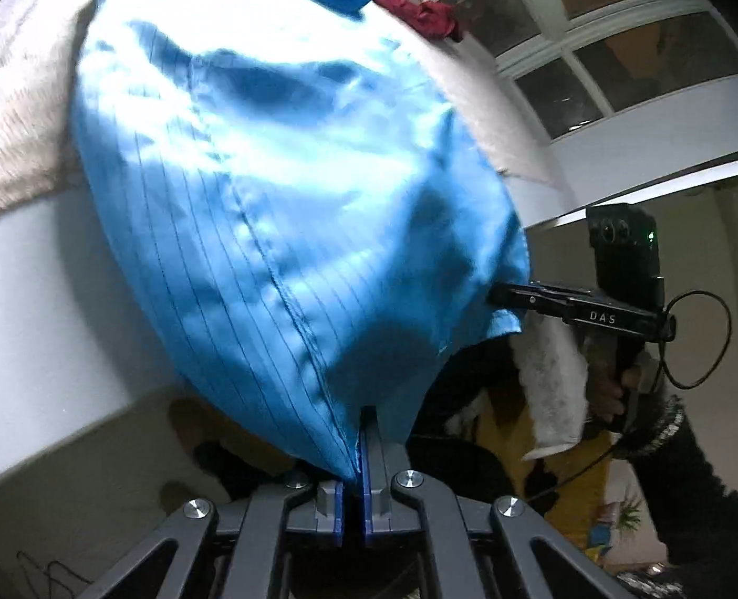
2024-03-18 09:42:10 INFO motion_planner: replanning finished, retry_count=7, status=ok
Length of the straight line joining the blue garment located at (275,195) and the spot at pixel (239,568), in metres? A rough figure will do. 0.09
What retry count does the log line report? 7
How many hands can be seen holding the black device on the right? One
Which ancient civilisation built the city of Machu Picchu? Machu Picchu was built by the Inca civilisation.
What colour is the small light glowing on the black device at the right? Green
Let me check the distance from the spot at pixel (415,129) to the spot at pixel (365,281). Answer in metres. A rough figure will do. 0.11
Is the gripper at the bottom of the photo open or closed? Closed, pinching fabric
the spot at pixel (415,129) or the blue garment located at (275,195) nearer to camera blue garment located at (275,195)
